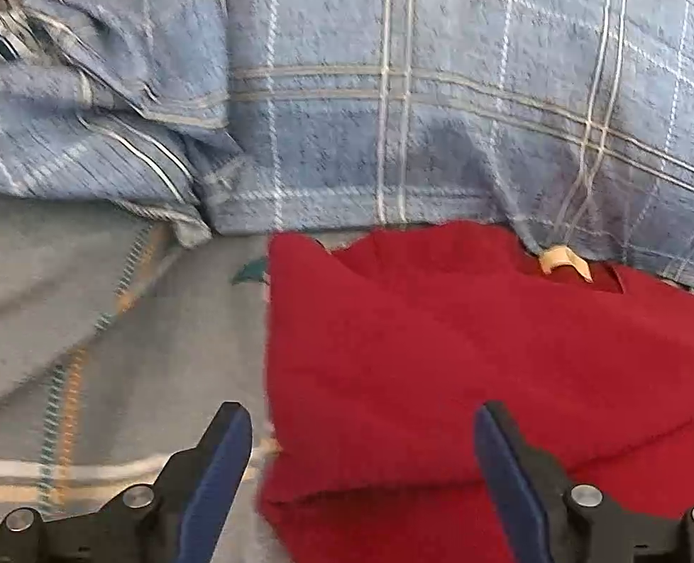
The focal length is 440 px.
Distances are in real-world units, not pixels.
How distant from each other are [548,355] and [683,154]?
210 millimetres

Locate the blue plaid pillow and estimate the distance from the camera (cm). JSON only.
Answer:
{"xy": [455, 45], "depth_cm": 23.0}

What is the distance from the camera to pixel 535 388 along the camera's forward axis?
0.607 ft

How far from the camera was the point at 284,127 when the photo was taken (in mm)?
263

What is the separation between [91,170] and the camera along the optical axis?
193 millimetres

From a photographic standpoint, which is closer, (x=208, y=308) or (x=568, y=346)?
(x=568, y=346)

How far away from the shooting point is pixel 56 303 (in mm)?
173

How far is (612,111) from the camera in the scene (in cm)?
24.1

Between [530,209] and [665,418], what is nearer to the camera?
[665,418]

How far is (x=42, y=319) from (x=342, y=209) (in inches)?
7.82

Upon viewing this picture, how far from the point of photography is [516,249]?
28.0 centimetres

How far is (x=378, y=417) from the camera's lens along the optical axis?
0.570 ft

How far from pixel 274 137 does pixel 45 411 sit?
0.675ft

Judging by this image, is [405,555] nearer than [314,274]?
Yes

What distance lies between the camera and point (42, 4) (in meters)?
0.183

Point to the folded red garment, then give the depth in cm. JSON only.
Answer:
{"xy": [526, 371], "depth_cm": 19.3}

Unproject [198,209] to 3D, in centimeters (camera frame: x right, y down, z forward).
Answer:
(-9.7, -4.7, 27.2)

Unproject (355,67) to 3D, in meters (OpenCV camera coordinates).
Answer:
(0.004, -0.128, 0.240)

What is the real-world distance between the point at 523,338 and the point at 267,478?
139 mm
